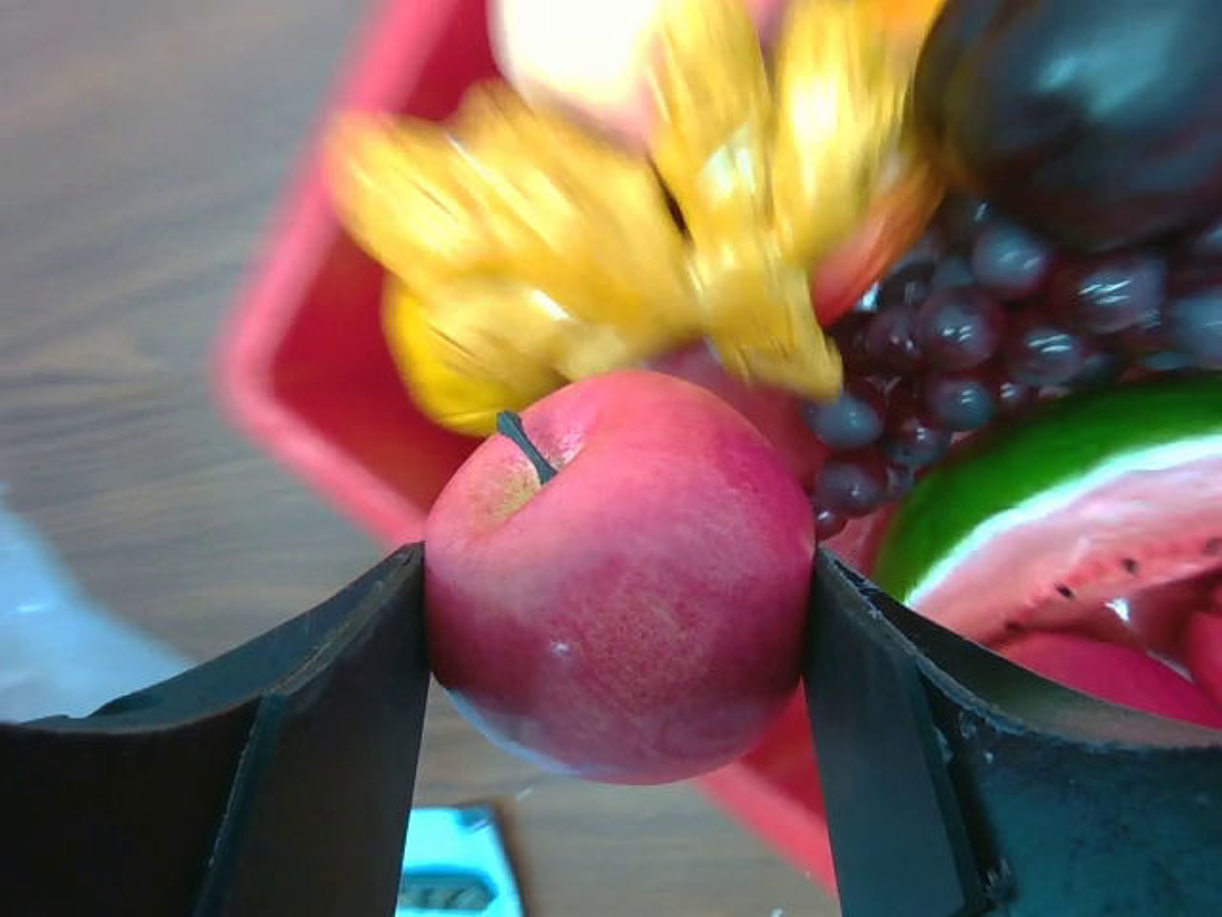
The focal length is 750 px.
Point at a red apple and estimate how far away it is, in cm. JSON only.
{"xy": [617, 602], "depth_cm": 11.4}
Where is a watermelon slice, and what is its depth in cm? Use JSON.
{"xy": [1079, 507], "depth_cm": 19.2}
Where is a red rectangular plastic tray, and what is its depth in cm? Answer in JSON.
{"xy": [308, 381], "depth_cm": 22.3}
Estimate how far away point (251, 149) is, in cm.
28.6
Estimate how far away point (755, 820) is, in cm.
19.3
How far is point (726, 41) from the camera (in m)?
0.158
